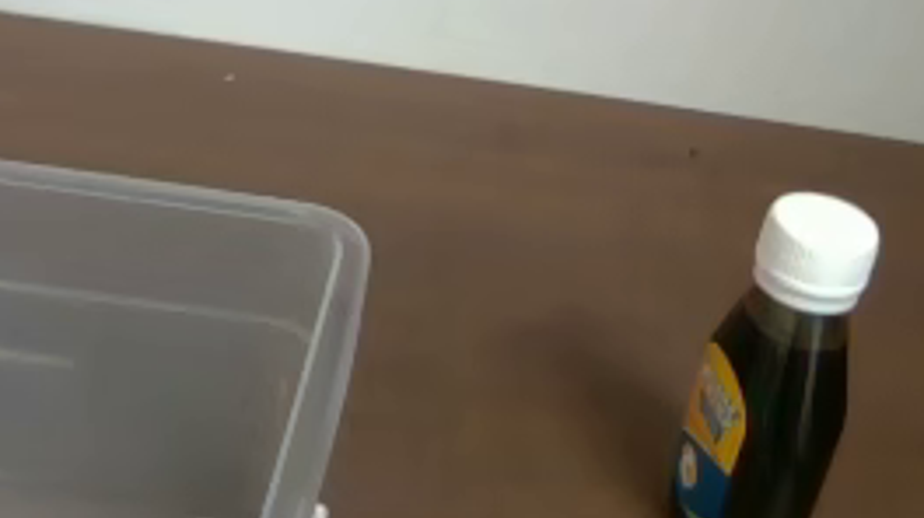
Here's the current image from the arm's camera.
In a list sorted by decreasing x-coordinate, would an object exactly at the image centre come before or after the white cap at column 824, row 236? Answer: after
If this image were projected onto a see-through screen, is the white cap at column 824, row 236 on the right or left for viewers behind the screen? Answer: left
